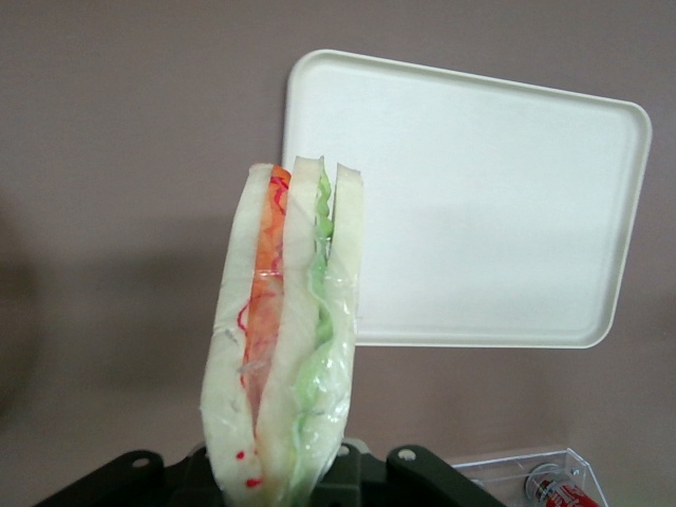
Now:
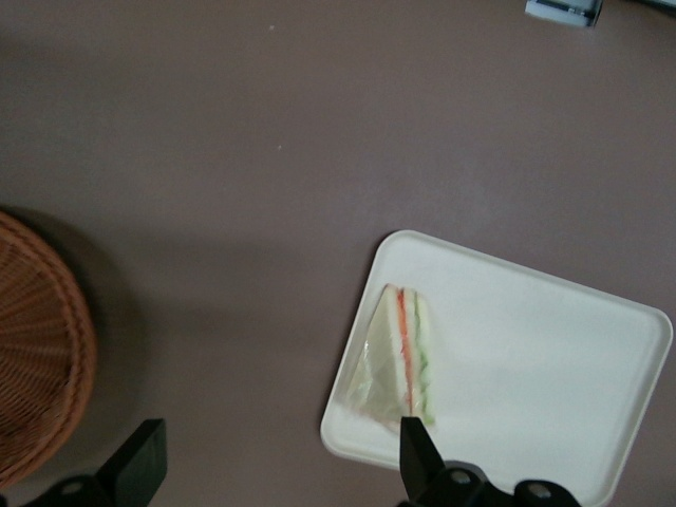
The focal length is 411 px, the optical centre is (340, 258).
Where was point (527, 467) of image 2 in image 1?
[518, 314]
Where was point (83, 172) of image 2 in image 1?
out of view
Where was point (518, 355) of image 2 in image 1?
[485, 186]
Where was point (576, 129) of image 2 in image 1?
out of view
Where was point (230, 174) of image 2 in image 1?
[69, 8]
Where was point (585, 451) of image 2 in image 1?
[577, 282]
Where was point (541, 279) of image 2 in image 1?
[495, 88]
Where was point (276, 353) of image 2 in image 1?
[195, 238]
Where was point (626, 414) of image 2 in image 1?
[614, 232]
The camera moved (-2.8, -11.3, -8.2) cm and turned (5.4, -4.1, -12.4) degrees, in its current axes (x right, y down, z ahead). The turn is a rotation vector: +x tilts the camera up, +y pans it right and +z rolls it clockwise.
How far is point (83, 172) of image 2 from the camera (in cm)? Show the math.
Same point in image 1: out of view, so can't triangulate
Depth by eye: about 41.6 cm
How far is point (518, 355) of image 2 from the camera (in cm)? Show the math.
Same point in image 1: (485, 186)
Lens distortion: small
With the camera's turn undone = (485, 186) rotated by (-5.4, 4.1, 12.4) degrees = (526, 260)
Parallax in y = 260 - 355 = -95 px
Pixels from centre = 260 - 258 = 2 px
Depth = (focal length * move down - pixels from centre * move ahead) / parallax = (411 * (-11.3) - 2 * (-8.2)) / (-95) = (-4644.3 - (-16.4)) / (-95) = -4627.9 / (-95) = 48.7 cm
